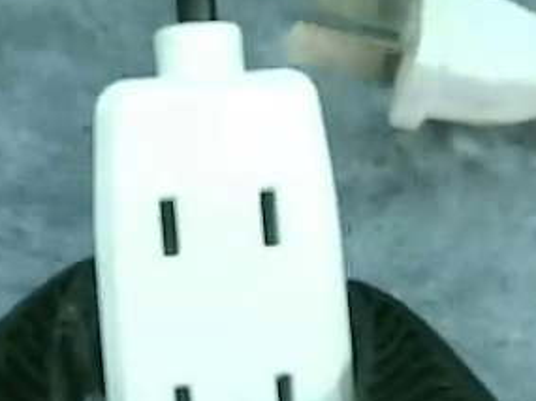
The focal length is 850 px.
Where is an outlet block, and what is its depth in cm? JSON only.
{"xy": [222, 226], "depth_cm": 11.3}
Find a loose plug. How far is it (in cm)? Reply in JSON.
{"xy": [482, 57], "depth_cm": 14.0}
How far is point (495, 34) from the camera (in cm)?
14.1
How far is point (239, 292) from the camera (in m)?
0.112
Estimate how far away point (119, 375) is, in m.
0.110
